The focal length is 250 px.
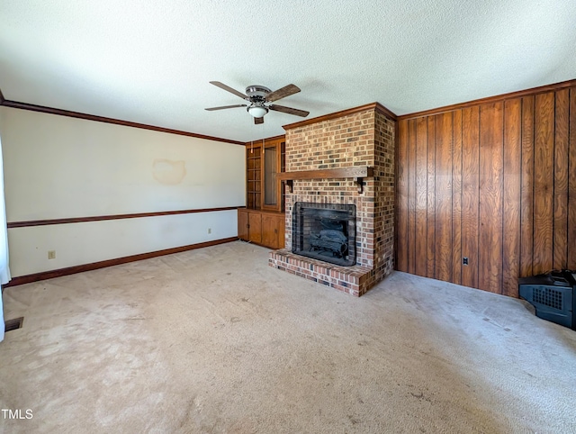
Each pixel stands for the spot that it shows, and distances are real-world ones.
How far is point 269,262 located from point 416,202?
8.23 ft

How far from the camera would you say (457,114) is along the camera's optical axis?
335 centimetres

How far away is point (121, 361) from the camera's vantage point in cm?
194

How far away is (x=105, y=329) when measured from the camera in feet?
7.84

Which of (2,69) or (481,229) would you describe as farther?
(481,229)

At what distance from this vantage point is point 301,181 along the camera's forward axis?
4219 millimetres

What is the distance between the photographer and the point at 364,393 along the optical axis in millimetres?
1646

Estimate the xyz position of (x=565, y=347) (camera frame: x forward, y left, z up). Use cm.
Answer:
(211, -233, -109)

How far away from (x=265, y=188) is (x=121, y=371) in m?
4.71

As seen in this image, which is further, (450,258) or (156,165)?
(156,165)

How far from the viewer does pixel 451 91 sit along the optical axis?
2.88 metres

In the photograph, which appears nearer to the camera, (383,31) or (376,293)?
(383,31)

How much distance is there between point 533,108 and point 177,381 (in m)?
4.40

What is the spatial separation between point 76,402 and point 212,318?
1169 millimetres

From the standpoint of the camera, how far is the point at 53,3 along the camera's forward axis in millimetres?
1587

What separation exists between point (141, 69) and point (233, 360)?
2.77 meters

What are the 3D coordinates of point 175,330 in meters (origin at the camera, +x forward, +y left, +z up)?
(2.37, 1.05, -1.07)

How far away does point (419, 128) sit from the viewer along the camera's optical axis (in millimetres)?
3682

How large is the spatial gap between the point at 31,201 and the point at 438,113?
5.86 meters

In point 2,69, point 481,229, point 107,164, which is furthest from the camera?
point 107,164

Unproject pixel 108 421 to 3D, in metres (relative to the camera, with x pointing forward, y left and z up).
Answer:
(1.43, 1.02, -1.17)

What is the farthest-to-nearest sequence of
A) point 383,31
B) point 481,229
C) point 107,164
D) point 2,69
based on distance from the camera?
point 107,164
point 481,229
point 2,69
point 383,31

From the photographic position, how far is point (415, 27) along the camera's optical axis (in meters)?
1.77
